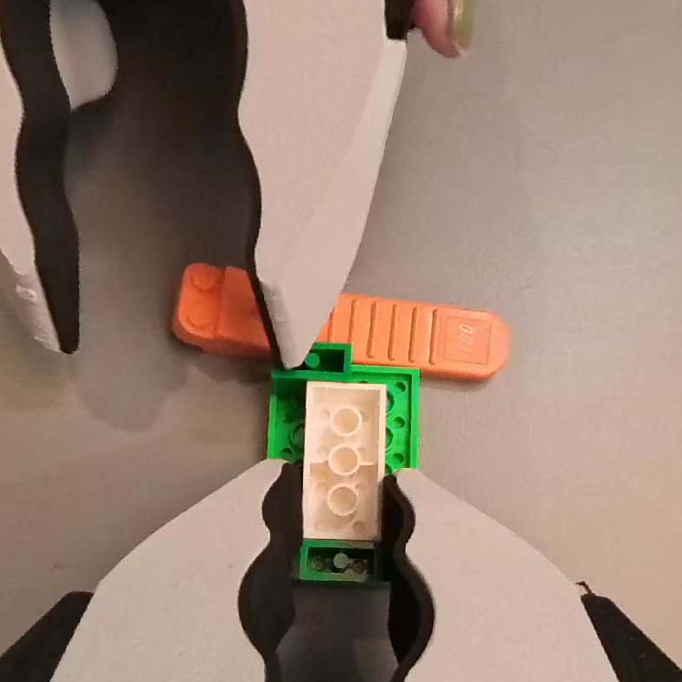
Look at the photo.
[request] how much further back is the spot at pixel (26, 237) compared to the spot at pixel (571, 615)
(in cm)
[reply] 4.4 centimetres
